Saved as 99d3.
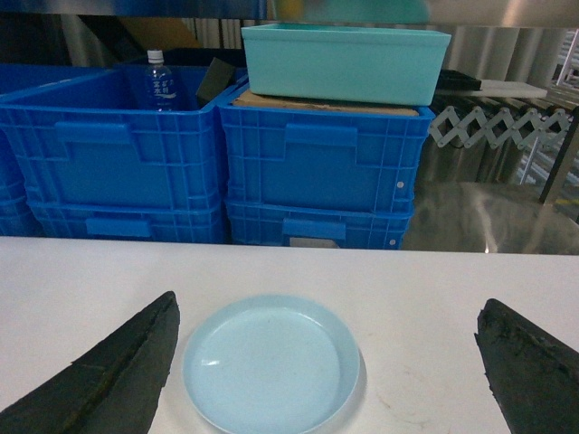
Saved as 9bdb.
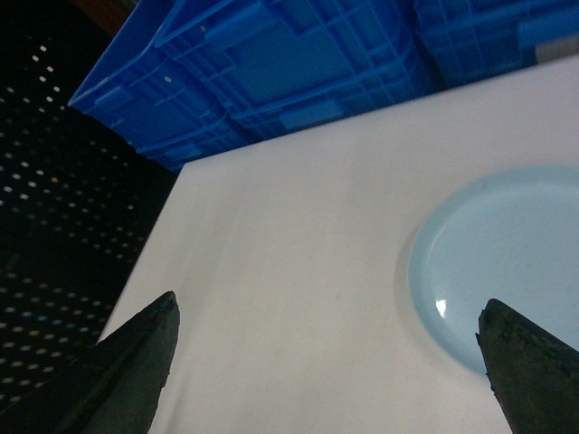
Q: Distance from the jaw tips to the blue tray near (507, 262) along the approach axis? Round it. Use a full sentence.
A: The gripper's remaining advance to be level with the blue tray near (507, 262) is 0.17 m.
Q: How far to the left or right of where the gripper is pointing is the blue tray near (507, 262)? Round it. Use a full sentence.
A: Laterally, the blue tray near (507, 262) lies away from the gripper tips by 0.16 m to the right.
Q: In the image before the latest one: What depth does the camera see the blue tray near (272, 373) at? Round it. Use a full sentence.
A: Looking through the camera, the blue tray near (272, 373) is about 0.38 m away.
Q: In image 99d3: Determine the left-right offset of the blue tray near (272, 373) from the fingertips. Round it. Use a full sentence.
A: I need to move sideways to line up with the blue tray near (272, 373), and the move is 0.03 m to the left.
